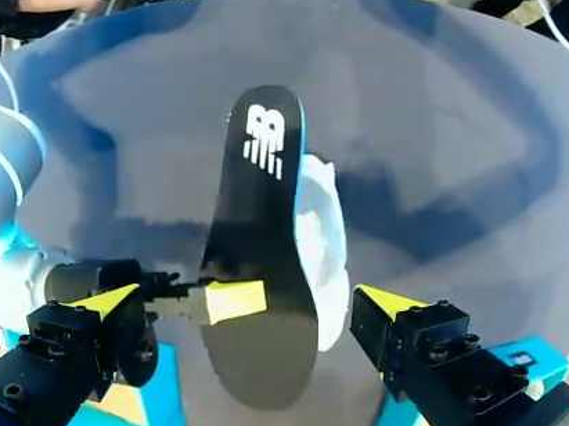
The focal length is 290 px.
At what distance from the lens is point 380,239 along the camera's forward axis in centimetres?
43.1

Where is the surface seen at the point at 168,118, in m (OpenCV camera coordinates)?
(-0.188, -0.153, 0.432)

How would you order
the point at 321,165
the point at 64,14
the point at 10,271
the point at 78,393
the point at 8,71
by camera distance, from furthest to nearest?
the point at 64,14, the point at 8,71, the point at 321,165, the point at 10,271, the point at 78,393

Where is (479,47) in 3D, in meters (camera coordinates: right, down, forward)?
(0.370, -0.280, 0.382)

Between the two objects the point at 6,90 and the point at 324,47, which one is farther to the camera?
the point at 6,90

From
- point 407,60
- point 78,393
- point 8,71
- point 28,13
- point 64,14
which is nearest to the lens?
point 78,393

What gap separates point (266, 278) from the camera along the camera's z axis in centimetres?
20.1

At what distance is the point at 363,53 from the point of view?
401 millimetres

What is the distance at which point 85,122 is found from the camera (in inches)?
17.40

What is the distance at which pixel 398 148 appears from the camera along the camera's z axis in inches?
16.34

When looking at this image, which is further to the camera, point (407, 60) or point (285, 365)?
point (407, 60)

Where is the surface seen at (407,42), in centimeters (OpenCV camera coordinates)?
(21.3, -27.1, 39.3)

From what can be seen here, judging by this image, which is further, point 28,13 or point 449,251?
point 28,13

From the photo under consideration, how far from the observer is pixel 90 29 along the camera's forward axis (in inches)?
16.44

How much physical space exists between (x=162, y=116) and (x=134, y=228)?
198mm

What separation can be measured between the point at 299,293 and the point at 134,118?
41.6 cm

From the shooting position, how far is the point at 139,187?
1.470ft

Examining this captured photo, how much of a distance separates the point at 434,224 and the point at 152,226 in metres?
0.46

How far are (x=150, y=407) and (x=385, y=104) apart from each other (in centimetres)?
60.9

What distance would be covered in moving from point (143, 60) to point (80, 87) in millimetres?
155

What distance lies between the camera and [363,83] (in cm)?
40.7

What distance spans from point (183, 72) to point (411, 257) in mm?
476

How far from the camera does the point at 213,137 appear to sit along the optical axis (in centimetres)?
43.1
